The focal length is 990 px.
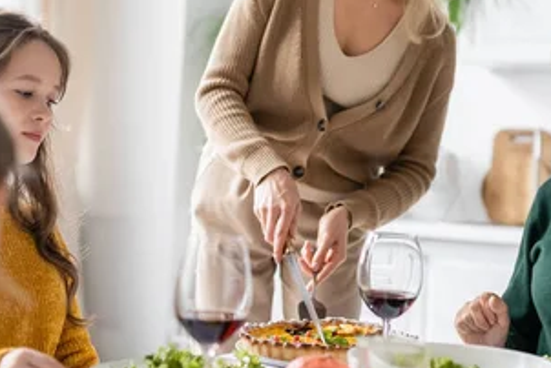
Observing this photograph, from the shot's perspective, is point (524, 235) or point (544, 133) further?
point (544, 133)

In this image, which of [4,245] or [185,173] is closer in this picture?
[4,245]

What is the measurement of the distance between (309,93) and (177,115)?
87.3 inches

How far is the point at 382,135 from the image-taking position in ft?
7.55

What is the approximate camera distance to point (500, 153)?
168 inches

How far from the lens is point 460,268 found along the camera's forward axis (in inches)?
148

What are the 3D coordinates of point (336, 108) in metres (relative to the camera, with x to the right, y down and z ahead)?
(0.14, -0.18, 2.29)

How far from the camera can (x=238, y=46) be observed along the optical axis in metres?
2.21

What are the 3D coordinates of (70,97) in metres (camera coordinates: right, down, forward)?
(-0.92, -0.39, 4.53)

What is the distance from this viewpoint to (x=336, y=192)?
2302 millimetres

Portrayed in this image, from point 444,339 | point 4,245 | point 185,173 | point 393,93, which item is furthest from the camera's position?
point 185,173

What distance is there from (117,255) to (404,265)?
3.14 metres

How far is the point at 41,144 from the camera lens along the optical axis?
6.27 feet

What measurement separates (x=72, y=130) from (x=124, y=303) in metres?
0.81

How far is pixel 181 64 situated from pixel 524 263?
263 centimetres

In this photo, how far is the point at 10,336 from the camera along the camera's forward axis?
65.3 inches

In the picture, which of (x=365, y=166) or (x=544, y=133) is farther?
(x=544, y=133)

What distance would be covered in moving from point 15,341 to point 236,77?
811 mm

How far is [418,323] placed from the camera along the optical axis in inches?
149

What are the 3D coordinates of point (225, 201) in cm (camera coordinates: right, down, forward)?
(-12, 4, 234)

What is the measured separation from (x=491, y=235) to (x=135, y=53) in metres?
1.79

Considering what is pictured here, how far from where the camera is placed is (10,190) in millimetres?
1794

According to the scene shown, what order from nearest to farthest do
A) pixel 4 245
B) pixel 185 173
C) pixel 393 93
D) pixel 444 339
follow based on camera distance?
pixel 4 245
pixel 393 93
pixel 444 339
pixel 185 173
